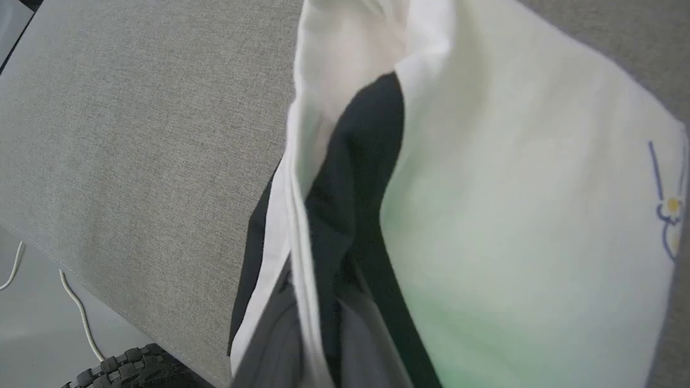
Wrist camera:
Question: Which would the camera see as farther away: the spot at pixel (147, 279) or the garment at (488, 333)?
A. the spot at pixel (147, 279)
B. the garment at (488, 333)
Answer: A

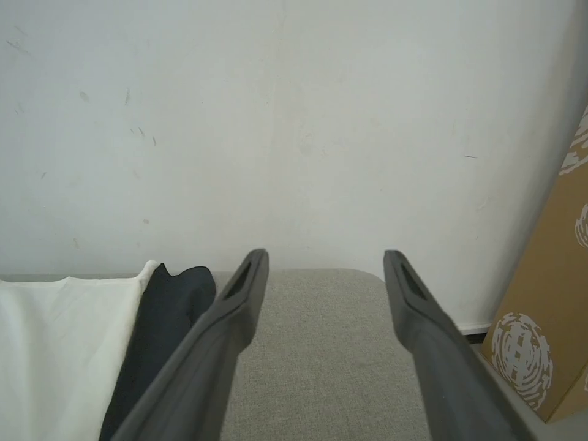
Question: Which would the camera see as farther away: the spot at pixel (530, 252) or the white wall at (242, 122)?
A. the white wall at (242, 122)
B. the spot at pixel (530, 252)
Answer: B

